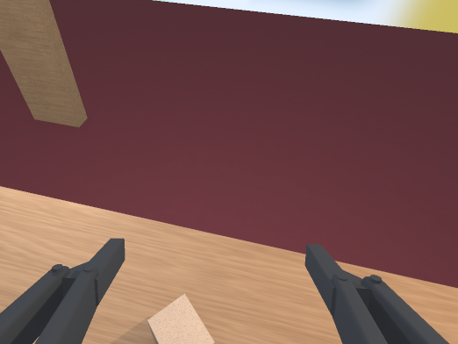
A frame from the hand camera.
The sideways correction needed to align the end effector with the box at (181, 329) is 48 mm left.
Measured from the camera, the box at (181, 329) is 393 mm away.
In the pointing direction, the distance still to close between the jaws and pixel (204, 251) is 355 mm.
